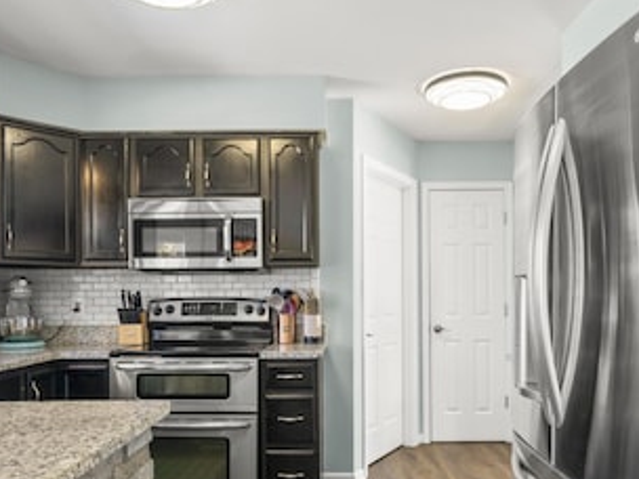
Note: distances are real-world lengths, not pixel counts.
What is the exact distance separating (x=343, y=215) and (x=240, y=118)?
2.84 feet

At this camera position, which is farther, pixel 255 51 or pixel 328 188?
pixel 328 188

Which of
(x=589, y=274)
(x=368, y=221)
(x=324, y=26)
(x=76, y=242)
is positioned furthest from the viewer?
(x=368, y=221)

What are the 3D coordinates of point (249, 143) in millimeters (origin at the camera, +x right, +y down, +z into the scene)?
(-403, -541, 3505)

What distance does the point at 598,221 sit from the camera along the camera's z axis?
4.50 feet

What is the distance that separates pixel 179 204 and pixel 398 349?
80.3 inches

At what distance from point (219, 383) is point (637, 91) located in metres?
2.41

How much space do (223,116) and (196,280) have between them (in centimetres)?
102

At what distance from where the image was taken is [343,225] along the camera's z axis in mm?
3752

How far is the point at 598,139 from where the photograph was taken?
1394mm

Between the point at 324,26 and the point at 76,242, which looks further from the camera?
the point at 76,242

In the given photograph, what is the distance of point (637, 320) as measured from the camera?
3.90ft

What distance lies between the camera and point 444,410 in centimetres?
457

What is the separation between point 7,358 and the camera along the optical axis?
112 inches

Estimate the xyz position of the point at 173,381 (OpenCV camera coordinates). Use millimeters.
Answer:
(-772, 768, 3043)

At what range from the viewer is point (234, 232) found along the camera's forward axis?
3.43 metres

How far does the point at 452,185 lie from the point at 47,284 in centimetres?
309

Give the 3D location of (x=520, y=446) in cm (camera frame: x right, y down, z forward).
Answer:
(67, 69, 181)

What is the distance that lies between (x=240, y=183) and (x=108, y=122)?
86 centimetres

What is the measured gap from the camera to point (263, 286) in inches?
146

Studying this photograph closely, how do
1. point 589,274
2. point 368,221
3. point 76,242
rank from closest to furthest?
point 589,274 < point 76,242 < point 368,221

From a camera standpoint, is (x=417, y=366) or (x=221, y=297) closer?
(x=221, y=297)

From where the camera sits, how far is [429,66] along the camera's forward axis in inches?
131
